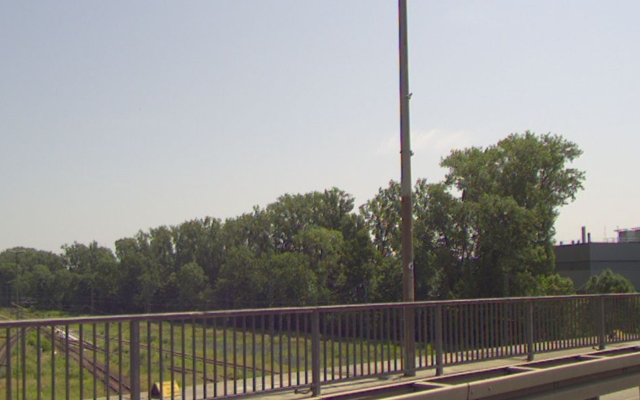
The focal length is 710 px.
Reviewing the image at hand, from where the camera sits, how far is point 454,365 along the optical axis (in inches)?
428

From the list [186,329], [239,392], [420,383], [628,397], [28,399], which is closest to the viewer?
[186,329]

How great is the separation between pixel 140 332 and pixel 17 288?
4548cm

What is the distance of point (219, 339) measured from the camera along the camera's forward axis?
706 centimetres

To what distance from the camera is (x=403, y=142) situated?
1019 cm

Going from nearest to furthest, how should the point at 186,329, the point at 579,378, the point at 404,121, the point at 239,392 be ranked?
the point at 579,378 → the point at 186,329 → the point at 404,121 → the point at 239,392

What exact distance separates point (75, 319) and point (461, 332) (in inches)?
241

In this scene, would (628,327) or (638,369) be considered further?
(628,327)

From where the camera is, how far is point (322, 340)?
322 inches

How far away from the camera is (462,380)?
30.4 feet

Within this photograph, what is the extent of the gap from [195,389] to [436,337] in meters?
61.9

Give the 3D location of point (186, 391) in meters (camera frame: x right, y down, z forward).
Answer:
(-12.66, 17.57, 66.06)

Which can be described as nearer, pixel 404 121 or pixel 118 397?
pixel 404 121

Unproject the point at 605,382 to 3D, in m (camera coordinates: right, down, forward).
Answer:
(2.33, 1.47, 6.30)

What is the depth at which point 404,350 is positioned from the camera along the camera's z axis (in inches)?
368

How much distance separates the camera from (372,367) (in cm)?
1050

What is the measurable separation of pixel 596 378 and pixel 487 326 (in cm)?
460

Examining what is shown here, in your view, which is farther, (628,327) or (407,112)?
(628,327)

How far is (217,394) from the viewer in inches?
2526

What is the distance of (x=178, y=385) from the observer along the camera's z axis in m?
66.1

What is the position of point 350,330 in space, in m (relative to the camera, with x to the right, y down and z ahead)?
(0.35, 1.50, 8.60)

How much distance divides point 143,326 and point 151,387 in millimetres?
66595

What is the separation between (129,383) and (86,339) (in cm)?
7144
